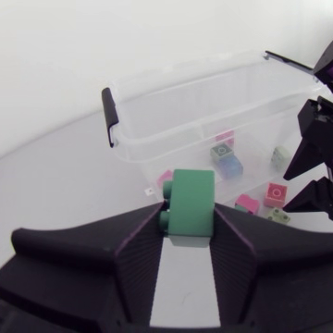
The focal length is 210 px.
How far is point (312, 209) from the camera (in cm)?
21.0
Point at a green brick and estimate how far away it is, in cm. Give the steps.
Location: (192, 194)
Opposite edges: (169, 203), (214, 203)
Span in pixels = 214 - 169 = 45 px
Actual span ≈ 2.0 cm
Depth = focal length × actual span / span in pixels = 210 × 2.0 / 45 = 9.3 cm
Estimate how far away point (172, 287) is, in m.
0.226
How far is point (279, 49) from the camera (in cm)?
80.5
